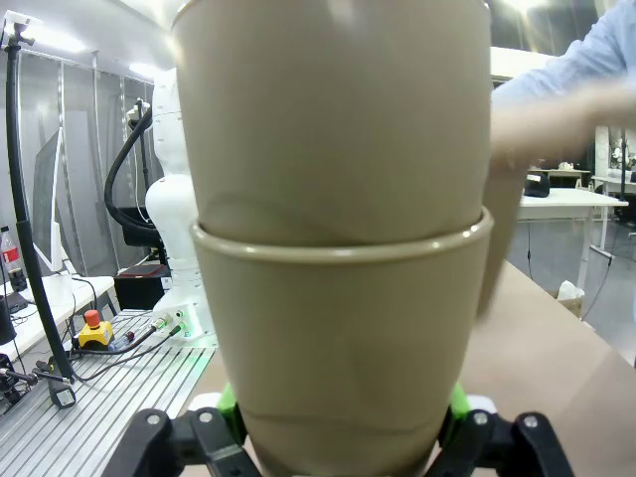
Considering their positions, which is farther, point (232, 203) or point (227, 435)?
point (227, 435)

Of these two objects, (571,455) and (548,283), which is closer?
(571,455)

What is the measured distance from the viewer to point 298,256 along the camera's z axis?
2.51 inches

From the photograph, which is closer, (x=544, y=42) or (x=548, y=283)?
(x=548, y=283)

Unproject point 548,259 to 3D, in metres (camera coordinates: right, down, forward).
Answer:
(2.433, 0.099, 3.216)

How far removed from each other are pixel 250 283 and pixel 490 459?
0.289 feet

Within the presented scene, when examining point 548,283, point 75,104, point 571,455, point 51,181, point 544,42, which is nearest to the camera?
point 571,455

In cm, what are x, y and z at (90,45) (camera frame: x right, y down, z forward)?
(-244.7, -221.6, 282.3)

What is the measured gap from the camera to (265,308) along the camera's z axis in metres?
0.070

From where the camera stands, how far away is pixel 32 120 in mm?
2442

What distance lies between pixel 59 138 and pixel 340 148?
0.963 metres

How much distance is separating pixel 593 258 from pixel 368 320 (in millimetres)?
4485

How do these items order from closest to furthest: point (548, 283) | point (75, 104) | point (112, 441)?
point (112, 441) → point (548, 283) → point (75, 104)

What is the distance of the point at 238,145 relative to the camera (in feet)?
0.198

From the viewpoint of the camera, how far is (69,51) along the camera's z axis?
2.691m

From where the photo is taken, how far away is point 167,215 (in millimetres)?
702

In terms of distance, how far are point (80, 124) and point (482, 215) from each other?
14.248 feet

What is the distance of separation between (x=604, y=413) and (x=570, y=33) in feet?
20.531

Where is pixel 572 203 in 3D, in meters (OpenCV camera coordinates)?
(1.488, -0.275, 1.690)

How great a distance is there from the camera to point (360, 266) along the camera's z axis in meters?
0.063

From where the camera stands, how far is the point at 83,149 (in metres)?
3.294

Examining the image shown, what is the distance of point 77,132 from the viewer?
3.131 metres

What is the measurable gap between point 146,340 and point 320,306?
898 mm
